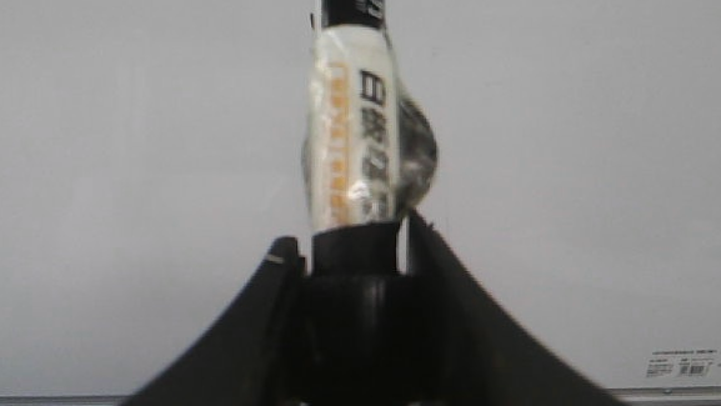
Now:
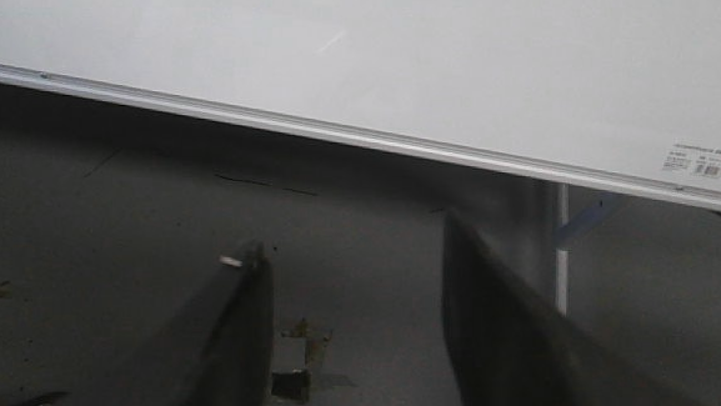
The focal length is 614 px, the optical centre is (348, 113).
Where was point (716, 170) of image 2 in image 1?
[701, 368]
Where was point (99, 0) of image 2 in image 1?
out of view
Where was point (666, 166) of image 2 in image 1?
[650, 374]
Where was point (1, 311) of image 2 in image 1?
out of view
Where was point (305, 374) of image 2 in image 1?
out of view
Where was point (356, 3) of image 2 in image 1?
hidden
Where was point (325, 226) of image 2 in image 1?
hidden
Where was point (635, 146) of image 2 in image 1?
[614, 361]
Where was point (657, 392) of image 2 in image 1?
on the gripper
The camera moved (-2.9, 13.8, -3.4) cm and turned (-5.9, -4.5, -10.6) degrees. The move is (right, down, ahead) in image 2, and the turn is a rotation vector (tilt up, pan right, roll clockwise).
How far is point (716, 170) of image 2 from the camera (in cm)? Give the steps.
Match in image 1: (701, 368)
Lens distortion: small
Corrected for the turn = (701, 368) rotated by (5.9, 4.5, 10.6) degrees = (703, 371)
Parallax in y = 371 - 170 = 201 px
Pixels from centre = 371 - 113 = 258 px
Depth = (focal length * move down - pixels from centre * move ahead) / parallax = (614 * 13.8 - 258 * (-3.4)) / 201 = (8473.2 - (-877.2)) / 201 = 9350.4 / 201 = 46.5 cm
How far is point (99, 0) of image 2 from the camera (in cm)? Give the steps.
Match in image 1: out of view, so can't triangulate
Depth ~ 46.6 cm
